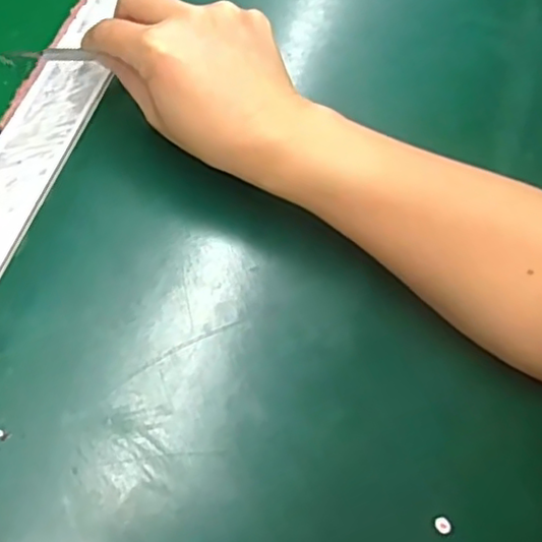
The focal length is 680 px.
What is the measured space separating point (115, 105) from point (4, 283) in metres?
0.123

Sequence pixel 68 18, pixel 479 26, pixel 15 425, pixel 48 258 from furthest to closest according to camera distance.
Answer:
pixel 479 26
pixel 68 18
pixel 48 258
pixel 15 425

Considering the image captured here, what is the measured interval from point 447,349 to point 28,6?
1.072 ft

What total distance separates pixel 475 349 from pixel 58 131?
0.844ft

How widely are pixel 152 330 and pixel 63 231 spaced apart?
73 mm

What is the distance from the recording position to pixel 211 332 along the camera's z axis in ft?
1.176

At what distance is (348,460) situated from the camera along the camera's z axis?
35.3 centimetres

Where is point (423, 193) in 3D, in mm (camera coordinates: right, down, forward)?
(73, -38, 340)

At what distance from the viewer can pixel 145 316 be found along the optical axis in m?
0.356

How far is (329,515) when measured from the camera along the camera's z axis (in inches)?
13.58

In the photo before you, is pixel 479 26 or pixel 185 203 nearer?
pixel 185 203

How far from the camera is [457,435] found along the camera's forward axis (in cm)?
36.0

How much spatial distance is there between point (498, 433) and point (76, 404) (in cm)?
20.7

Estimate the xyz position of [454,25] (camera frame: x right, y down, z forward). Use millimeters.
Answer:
(126, -169, 470)

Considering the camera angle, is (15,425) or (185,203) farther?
(185,203)

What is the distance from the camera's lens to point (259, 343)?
361 mm

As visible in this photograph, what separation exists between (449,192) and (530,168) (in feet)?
0.374

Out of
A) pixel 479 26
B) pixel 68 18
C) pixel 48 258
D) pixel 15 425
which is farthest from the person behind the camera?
pixel 479 26

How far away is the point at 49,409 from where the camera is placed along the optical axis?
330mm

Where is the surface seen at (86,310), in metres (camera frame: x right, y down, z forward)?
(-0.096, 0.020, 0.351)

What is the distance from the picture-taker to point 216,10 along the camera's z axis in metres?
0.333

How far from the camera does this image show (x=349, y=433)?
0.357m
